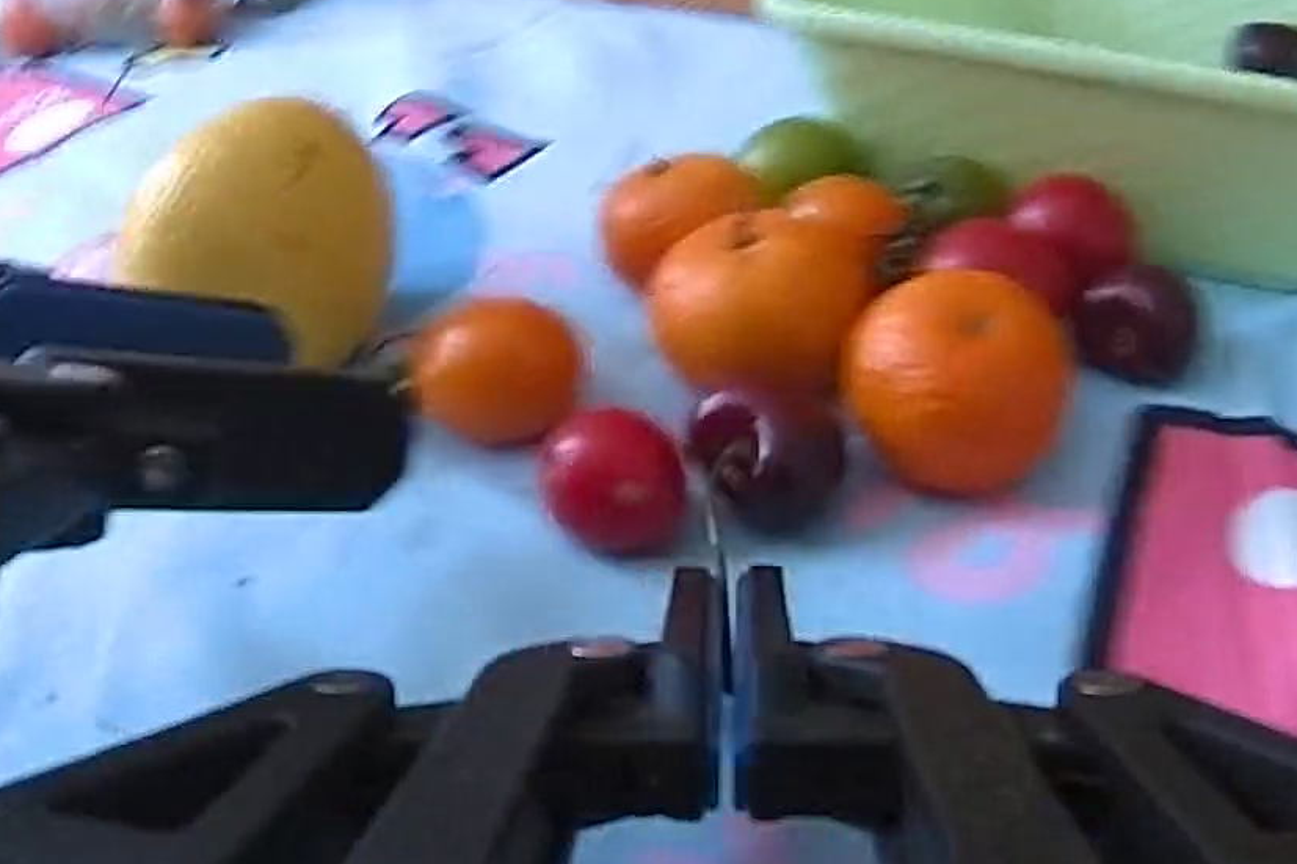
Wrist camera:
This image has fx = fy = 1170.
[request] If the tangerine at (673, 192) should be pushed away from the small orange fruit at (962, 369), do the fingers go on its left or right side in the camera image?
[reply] Right
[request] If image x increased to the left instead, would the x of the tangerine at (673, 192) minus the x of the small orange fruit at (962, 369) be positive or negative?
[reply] Positive
